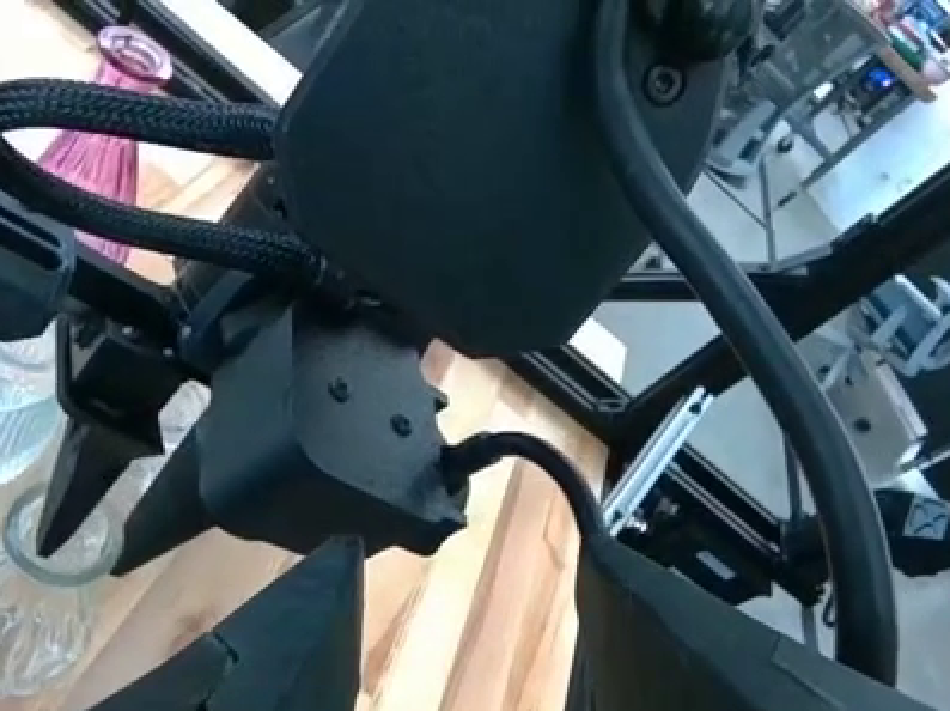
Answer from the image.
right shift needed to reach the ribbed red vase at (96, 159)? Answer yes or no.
no
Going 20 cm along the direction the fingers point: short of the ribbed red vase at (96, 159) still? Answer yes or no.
yes
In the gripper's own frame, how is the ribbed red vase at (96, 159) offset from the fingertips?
left by 17.0 cm / up by 5.5 cm / forward by 31.6 cm
